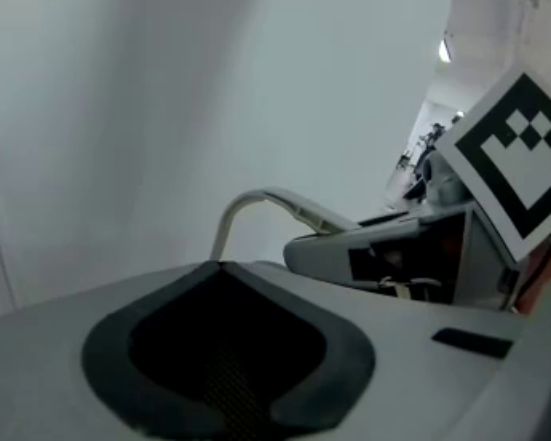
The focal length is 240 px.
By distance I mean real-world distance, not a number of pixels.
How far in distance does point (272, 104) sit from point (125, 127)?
0.230 meters

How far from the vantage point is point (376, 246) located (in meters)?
0.141

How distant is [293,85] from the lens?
0.360 m

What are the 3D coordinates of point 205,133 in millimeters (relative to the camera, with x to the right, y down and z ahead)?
(-94, -117, 303)

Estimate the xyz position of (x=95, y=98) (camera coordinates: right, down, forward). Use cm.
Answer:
(-18.6, -12.0, 18.0)

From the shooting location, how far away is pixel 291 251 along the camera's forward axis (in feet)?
0.591

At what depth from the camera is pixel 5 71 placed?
10.1 centimetres

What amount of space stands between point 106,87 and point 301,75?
1.004 feet

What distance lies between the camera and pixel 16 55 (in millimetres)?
101

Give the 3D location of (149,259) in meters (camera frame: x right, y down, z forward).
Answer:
(-0.200, 0.073, 0.367)

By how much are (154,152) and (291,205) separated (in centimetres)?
19.5

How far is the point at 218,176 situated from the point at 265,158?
3.93 inches

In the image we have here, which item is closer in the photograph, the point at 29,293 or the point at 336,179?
the point at 29,293

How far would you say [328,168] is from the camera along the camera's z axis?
1.919 ft

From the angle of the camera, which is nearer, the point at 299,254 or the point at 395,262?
the point at 395,262

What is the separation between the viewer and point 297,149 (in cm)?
46.5

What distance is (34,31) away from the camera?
0.324 ft

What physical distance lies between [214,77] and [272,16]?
125 mm

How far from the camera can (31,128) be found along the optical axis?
0.151 metres

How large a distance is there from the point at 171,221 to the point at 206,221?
0.218 ft

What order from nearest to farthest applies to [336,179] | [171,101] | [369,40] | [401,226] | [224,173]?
1. [401,226]
2. [171,101]
3. [224,173]
4. [369,40]
5. [336,179]

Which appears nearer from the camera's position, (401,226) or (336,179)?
(401,226)

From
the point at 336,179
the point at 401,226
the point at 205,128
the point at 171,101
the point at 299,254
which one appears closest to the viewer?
the point at 401,226
